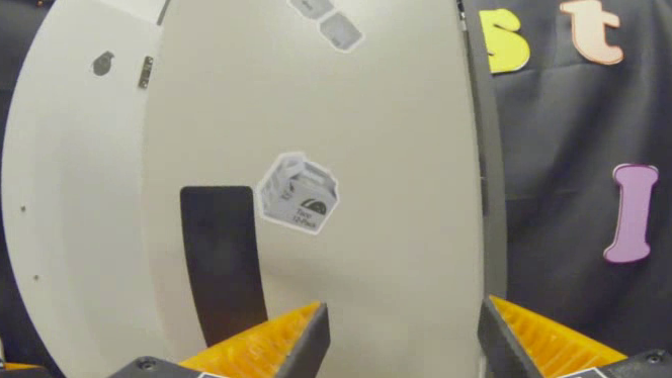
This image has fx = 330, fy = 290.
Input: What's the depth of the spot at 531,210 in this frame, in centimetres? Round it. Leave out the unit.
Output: 69
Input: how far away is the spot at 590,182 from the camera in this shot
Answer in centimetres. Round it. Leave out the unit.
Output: 61
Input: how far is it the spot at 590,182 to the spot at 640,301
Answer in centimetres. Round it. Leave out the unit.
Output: 42
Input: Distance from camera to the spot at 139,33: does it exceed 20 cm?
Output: Yes
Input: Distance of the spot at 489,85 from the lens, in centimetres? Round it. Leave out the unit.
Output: 25
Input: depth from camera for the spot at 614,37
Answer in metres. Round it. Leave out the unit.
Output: 0.55
